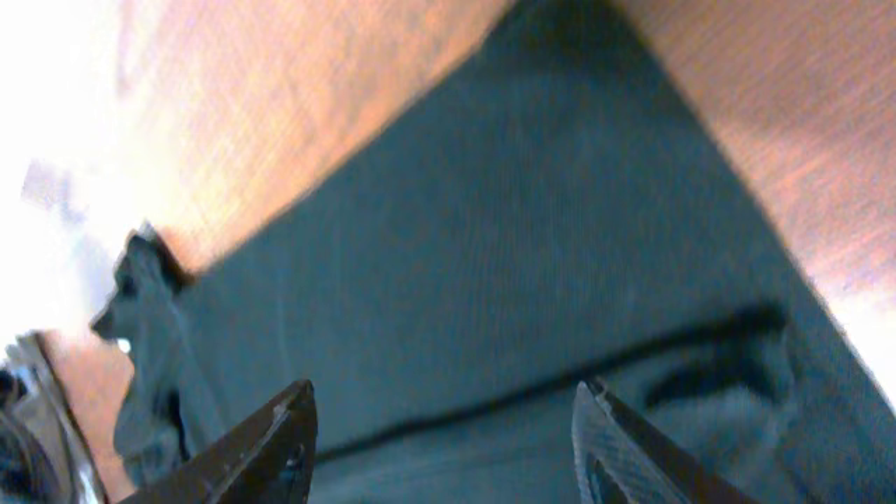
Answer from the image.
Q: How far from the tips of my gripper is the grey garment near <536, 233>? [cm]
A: The grey garment near <536, 233> sits 13 cm from the gripper's fingertips.
